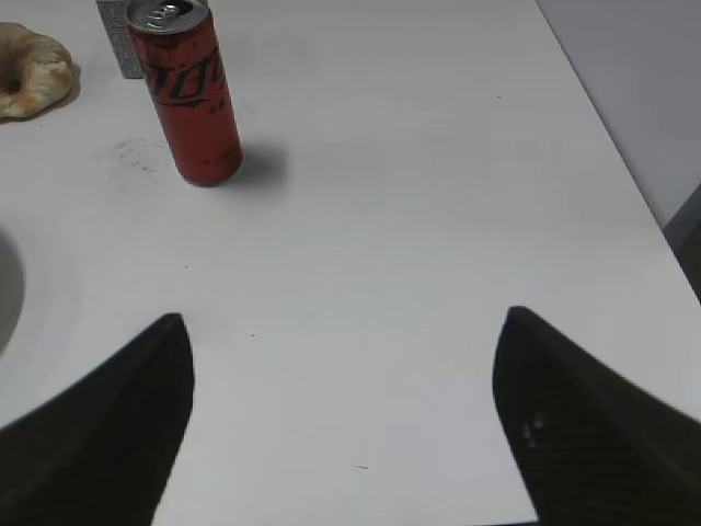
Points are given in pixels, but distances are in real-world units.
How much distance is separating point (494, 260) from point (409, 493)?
17.0cm

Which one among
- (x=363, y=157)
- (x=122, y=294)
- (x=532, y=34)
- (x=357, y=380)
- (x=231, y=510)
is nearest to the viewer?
(x=231, y=510)

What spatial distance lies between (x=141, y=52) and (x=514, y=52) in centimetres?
36.4

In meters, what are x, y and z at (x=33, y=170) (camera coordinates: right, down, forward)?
(-0.262, -0.060, 0.445)

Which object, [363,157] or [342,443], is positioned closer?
[342,443]

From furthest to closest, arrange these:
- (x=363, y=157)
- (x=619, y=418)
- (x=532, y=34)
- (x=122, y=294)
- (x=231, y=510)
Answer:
(x=532, y=34)
(x=363, y=157)
(x=122, y=294)
(x=231, y=510)
(x=619, y=418)

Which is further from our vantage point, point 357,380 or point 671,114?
point 671,114

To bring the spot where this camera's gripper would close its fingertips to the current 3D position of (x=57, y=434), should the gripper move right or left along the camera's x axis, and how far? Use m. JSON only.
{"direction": "left", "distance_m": 0.039}

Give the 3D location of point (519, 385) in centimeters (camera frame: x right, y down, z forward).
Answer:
(3.3, 2.8, 10.8)

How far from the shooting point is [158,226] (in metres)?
0.406

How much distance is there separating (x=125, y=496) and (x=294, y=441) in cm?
23.5

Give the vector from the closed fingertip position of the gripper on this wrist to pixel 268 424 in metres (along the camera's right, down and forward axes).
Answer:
(-0.048, 0.081, 0.195)

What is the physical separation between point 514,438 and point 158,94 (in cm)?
33.1

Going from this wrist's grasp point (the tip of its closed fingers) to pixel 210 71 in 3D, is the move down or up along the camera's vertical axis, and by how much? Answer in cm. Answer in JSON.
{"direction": "up", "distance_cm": 14.0}

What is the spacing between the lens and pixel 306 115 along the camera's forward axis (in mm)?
484

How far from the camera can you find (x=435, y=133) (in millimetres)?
470

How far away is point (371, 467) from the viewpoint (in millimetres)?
302

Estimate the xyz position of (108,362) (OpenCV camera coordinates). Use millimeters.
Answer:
(-43, 21, 96)

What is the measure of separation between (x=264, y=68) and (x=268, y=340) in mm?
294

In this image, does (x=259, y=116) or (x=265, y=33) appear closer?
(x=259, y=116)

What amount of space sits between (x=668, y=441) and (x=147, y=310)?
34.3 centimetres

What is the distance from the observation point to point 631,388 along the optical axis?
87 millimetres

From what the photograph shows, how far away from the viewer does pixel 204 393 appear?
0.327 meters

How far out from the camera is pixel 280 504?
0.292 meters

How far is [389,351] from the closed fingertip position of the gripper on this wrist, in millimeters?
228

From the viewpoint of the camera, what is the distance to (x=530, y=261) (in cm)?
38.6

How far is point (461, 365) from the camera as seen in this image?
0.338m
